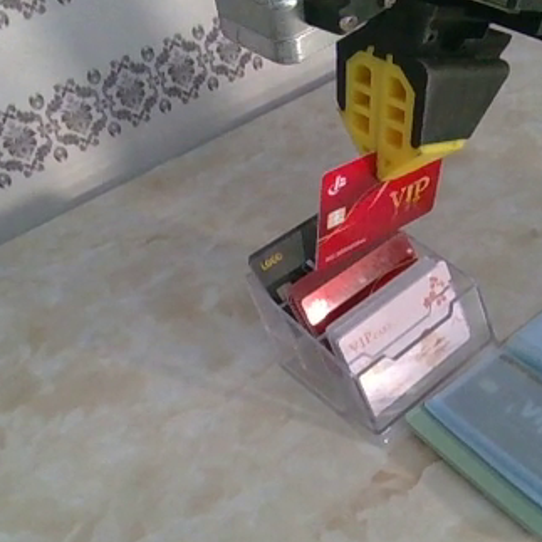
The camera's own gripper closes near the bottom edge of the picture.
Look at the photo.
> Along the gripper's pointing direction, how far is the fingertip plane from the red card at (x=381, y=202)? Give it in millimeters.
242 mm
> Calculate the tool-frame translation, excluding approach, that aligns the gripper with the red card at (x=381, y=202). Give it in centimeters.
Right 5.0 cm, down 3.5 cm
